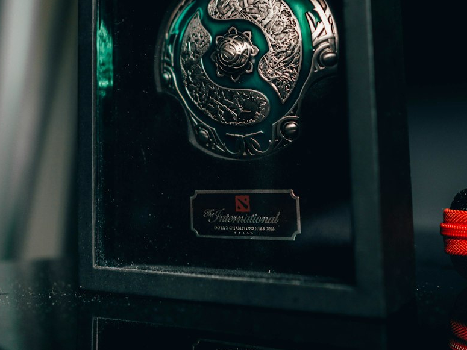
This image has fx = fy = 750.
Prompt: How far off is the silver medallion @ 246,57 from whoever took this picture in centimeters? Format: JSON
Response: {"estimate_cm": 37.7}

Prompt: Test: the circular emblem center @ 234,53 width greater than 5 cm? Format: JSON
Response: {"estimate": false}

